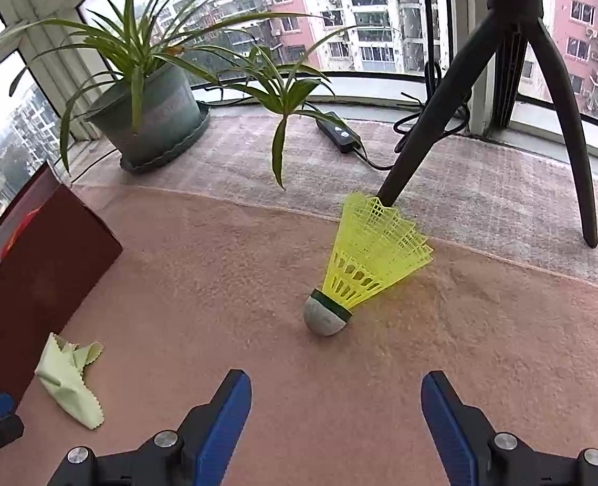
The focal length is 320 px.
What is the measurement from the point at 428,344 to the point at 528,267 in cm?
9.0

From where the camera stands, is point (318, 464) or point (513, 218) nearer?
point (318, 464)

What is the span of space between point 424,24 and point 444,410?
1.151 feet

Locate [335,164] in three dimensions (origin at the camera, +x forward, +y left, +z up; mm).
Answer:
(293, -32, 73)

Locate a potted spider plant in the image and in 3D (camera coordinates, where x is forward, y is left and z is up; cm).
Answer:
(149, 101), at (33.4, 18.0, 17.5)

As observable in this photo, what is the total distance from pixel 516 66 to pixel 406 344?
0.212 metres

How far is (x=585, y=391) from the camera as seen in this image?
0.116 metres

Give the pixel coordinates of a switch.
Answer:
[342,134]

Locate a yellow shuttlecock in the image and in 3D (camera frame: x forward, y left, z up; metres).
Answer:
(359,268), at (0.181, -0.034, -0.014)

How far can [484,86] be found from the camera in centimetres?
23.3

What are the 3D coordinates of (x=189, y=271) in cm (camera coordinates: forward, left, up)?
(25.8, 9.1, -2.1)

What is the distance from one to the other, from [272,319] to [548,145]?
30.8 cm

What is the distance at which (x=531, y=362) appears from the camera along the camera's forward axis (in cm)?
14.0

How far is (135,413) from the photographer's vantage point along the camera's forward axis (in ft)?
0.628

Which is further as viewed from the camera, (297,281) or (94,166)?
(94,166)

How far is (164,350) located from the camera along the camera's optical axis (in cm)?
21.7

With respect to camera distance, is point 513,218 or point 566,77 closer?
point 566,77

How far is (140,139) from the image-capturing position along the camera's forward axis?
1.192ft

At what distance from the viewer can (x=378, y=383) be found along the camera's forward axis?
163 mm

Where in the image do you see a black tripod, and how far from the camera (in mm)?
[512,74], 179 mm

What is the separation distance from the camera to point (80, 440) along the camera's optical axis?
0.616ft
